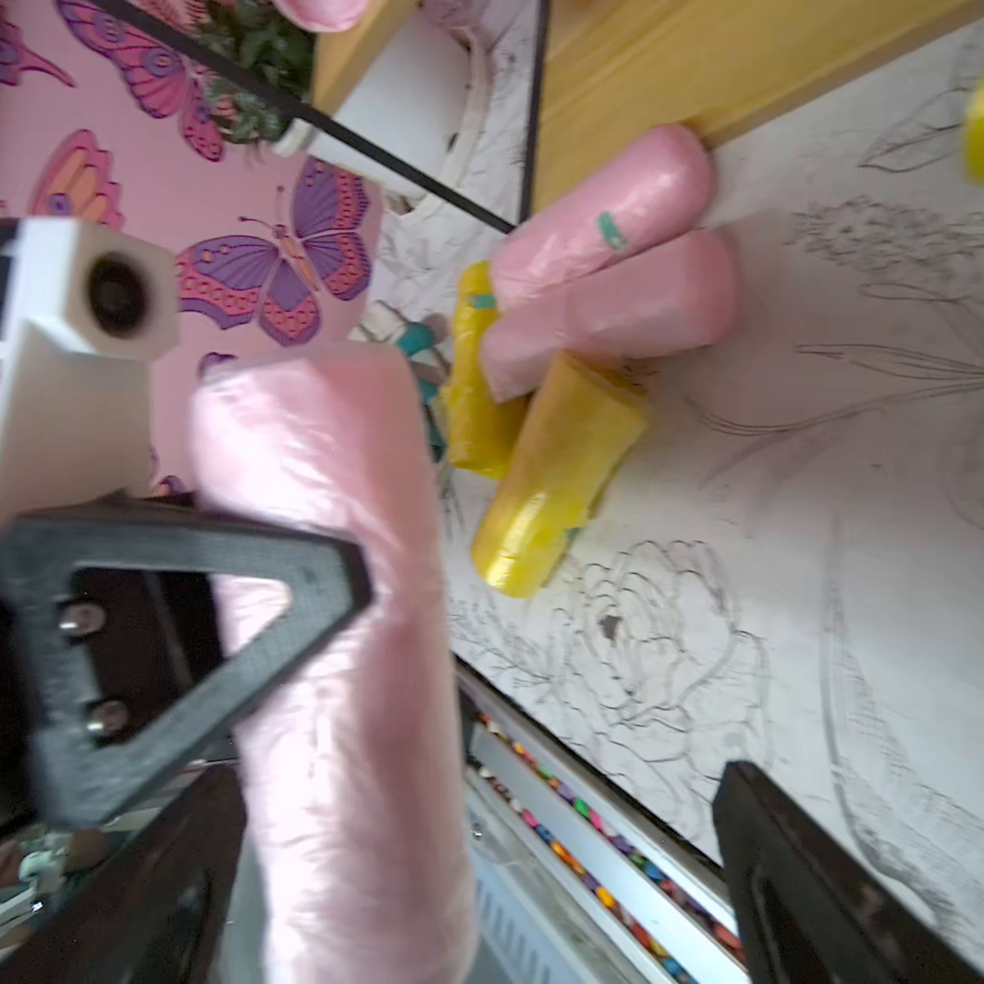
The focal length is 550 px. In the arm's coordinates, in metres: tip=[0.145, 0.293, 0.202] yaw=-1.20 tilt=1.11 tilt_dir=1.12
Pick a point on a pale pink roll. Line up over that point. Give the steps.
Pale pink roll: at (645, 196)
Spot straight below the gripper: (903, 714)
Error right in the picture ≈ -0.061 m
Error up in the picture ≈ 0.230 m
Picture right, in the arm's axes = (cos(yaw), sin(yaw)) = (cos(-1.20), sin(-1.20)) = (0.362, -0.932)
Picture up, in the arm's axes = (-sin(yaw), cos(yaw)) = (0.932, 0.362)
Move = error right × picture right + error up × picture up = -0.061 × (0.362, -0.932) + 0.230 × (0.932, 0.362) = (0.192, 0.140) m
Goal = tip + move = (0.145, 0.293) + (0.192, 0.140) = (0.337, 0.433) m
Distance to move = √(0.192² + 0.140²) = 0.238 m
Lined up before the move (within 0.02 m)? 0.238 ≥ 0.02, so no
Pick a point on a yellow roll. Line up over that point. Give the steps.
Yellow roll: at (585, 425)
Spot straight below the gripper: (903, 714)
Error right in the picture ≈ -0.106 m
Error up in the picture ≈ 0.126 m
Picture right, in the arm's axes = (cos(yaw), sin(yaw)) = (cos(-1.20), sin(-1.20)) = (0.362, -0.932)
Picture up, in the arm's axes = (-sin(yaw), cos(yaw)) = (0.932, 0.362)
Move = error right × picture right + error up × picture up = -0.106 × (0.362, -0.932) + 0.126 × (0.932, 0.362) = (0.079, 0.144) m
Goal = tip + move = (0.145, 0.293) + (0.079, 0.144) = (0.224, 0.437) m
Distance to move = √(0.079² + 0.144²) = 0.164 m
Lined up before the move (within 0.02 m)? 0.164 ≥ 0.02, so no
